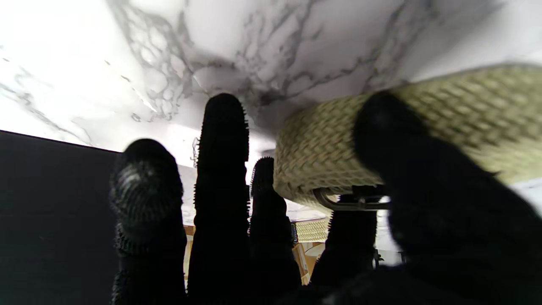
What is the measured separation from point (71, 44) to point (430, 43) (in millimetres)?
122

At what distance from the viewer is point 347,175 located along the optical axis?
9.2 cm

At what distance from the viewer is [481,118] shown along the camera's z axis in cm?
7.5

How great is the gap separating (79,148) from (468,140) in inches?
8.28

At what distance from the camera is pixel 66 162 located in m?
0.151

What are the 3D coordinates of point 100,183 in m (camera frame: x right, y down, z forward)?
(-0.110, 0.019, 0.154)

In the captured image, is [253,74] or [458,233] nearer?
[458,233]

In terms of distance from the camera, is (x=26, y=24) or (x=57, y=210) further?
(x=57, y=210)

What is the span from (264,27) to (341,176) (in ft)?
0.203

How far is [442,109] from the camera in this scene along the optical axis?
8.1cm

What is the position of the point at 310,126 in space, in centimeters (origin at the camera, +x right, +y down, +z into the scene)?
(2.0, -1.3, 10.2)

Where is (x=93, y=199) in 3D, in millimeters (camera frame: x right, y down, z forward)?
(-112, 29, 150)

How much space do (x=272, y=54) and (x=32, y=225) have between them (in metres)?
0.168

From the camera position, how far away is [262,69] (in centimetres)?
8.8

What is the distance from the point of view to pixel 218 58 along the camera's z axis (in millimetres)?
84

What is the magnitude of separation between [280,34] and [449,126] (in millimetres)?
65

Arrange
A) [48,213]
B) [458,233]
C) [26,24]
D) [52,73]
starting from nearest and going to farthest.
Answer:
1. [458,233]
2. [26,24]
3. [52,73]
4. [48,213]

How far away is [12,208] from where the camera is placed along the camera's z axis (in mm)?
133

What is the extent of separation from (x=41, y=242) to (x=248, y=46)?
161mm

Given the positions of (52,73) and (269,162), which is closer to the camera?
(52,73)

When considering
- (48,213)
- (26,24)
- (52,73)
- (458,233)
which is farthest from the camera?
(48,213)

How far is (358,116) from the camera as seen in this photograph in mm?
90

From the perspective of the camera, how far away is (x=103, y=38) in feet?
0.258
